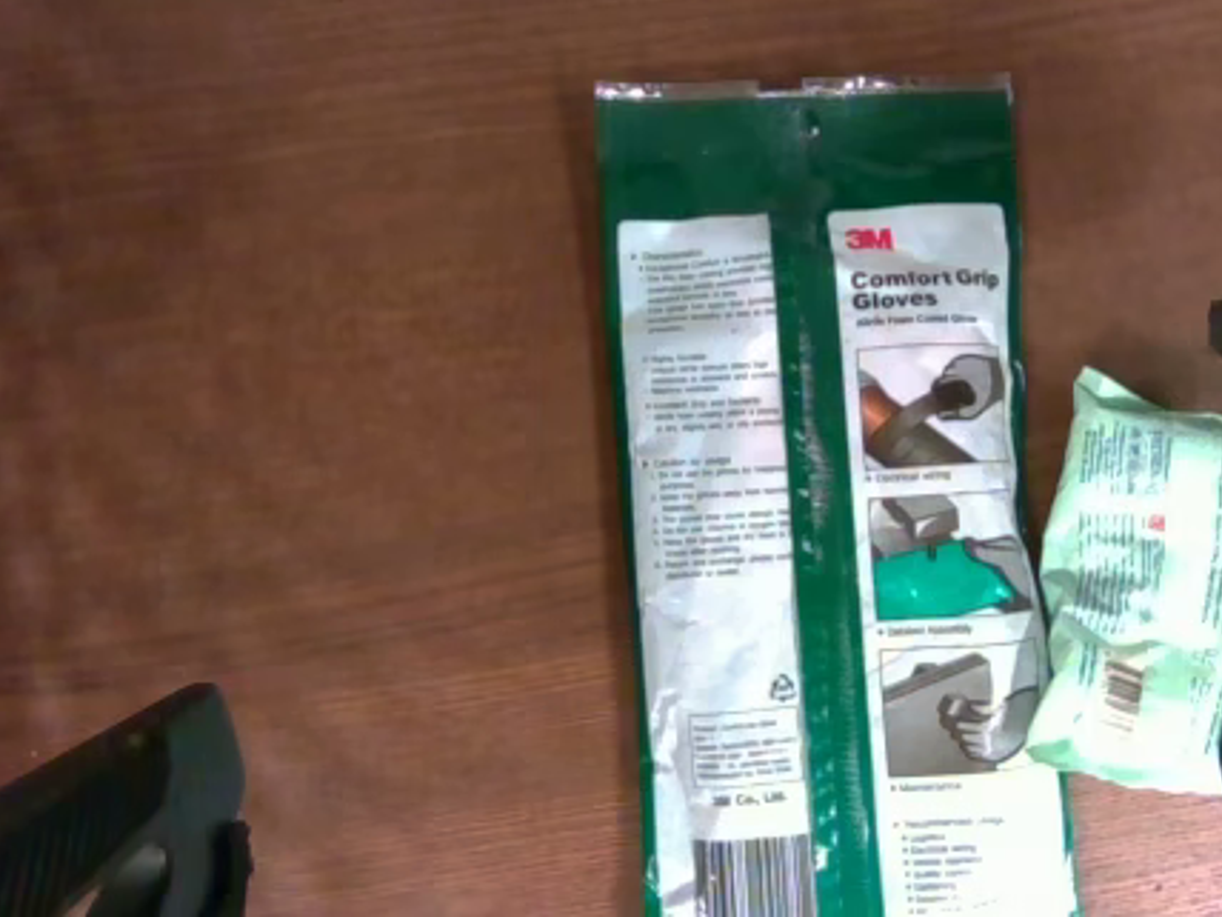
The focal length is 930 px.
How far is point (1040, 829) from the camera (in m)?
0.29
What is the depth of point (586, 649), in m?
0.30
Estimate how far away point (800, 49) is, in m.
0.33
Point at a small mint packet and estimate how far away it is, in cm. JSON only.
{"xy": [1186, 507], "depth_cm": 27.5}
